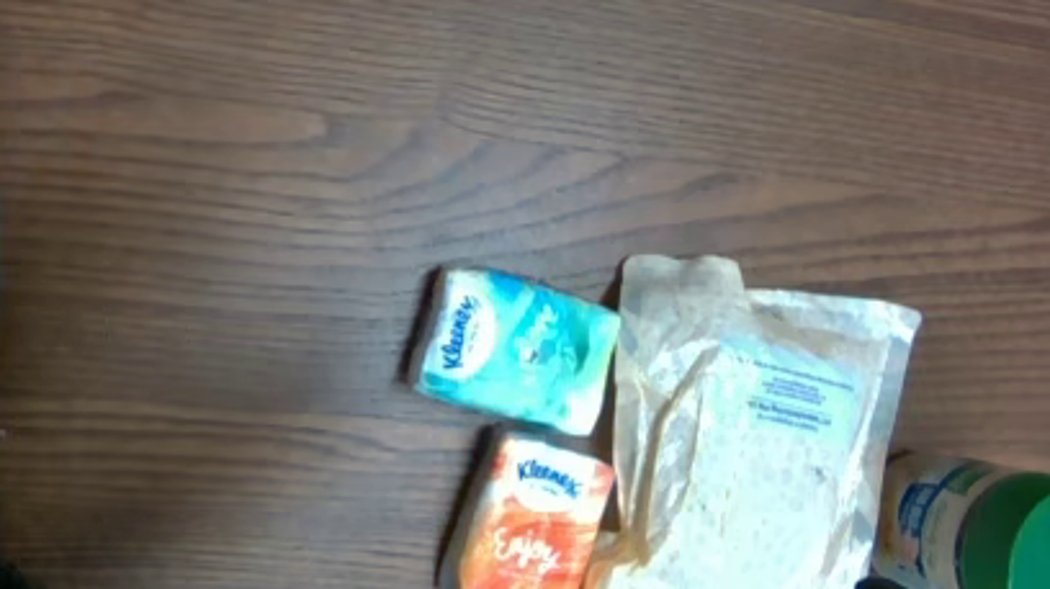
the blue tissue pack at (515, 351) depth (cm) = 33
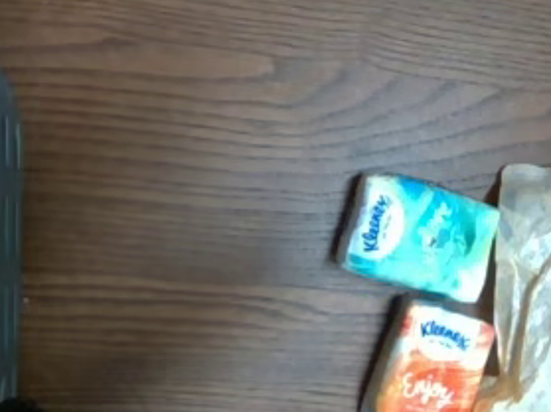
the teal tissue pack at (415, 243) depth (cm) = 33
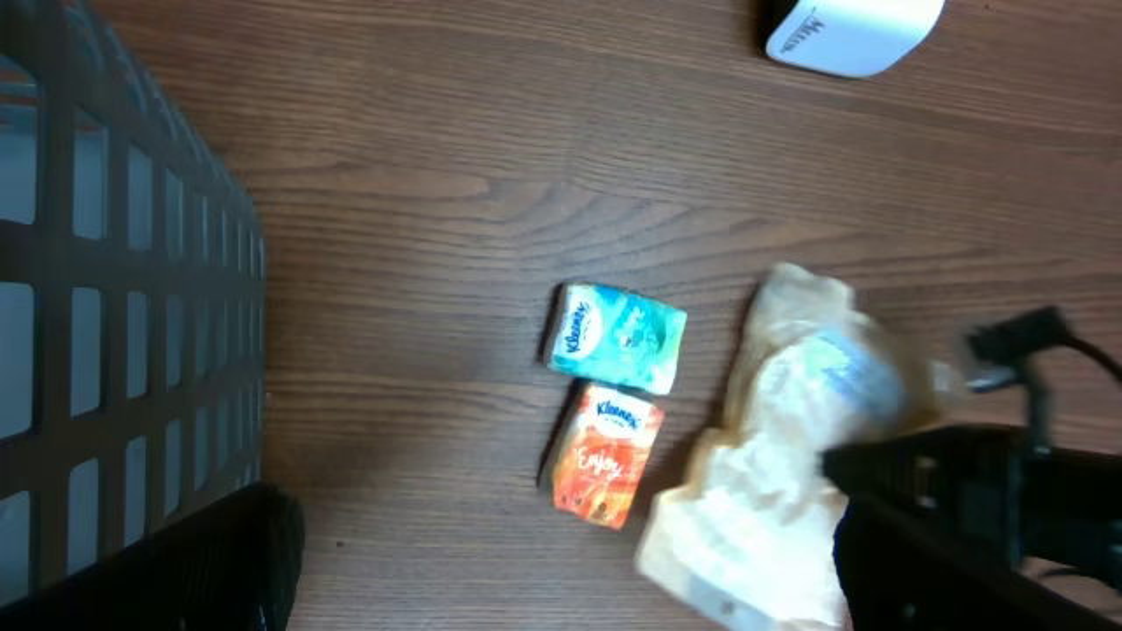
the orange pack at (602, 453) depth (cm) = 33
